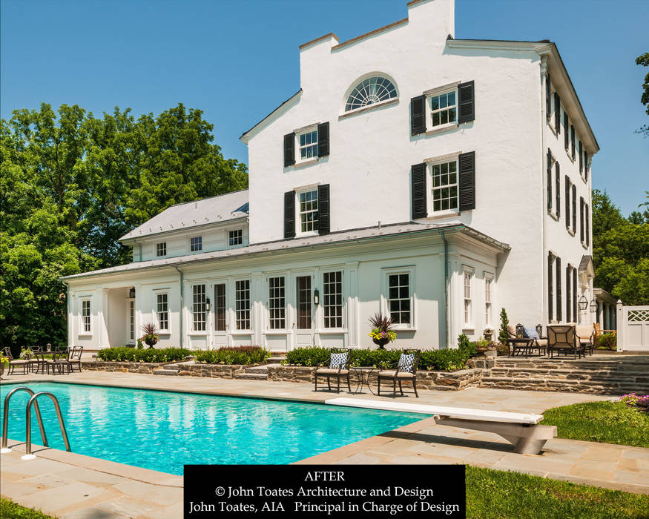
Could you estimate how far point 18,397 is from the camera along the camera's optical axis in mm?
15461

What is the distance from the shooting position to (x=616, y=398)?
39.6 feet

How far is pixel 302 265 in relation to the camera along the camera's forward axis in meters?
18.7

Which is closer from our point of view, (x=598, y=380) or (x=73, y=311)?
(x=598, y=380)

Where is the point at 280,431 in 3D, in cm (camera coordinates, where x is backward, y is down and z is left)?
(-952, 308, 78)

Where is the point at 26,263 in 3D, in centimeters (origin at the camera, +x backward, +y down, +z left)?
(-3062, 23, 1713)

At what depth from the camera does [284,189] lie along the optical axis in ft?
76.6

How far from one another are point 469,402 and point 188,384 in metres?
8.51

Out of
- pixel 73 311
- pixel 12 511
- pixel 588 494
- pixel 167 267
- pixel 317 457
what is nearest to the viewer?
pixel 12 511

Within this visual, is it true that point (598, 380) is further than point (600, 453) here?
Yes

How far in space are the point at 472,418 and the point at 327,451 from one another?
2.18 meters

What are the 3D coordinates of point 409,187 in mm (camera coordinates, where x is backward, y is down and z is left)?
(-19922, -2702, -3188)

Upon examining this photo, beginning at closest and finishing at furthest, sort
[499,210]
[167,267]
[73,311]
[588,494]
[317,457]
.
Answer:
[588,494] → [317,457] → [499,210] → [167,267] → [73,311]

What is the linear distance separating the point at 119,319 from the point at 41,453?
72.7ft

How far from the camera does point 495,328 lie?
18125mm

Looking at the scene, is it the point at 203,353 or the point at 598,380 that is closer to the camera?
the point at 598,380

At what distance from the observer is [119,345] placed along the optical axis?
2641cm

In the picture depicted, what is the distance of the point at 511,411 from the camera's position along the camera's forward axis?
10.2 meters

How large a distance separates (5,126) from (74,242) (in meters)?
9.12

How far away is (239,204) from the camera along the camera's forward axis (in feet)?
90.9

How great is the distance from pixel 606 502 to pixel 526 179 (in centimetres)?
1434

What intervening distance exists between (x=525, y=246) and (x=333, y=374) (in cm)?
846

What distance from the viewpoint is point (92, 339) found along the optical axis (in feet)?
86.5
